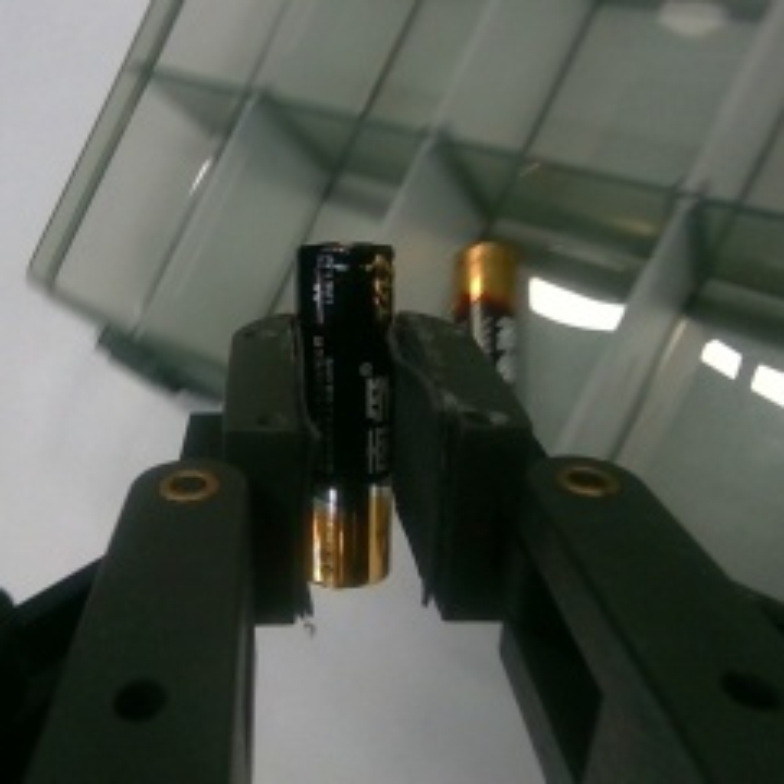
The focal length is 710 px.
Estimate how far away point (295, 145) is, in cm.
18.0
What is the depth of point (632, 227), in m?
0.14
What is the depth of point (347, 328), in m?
0.09
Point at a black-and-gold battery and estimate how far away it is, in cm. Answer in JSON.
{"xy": [347, 413], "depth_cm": 9.5}
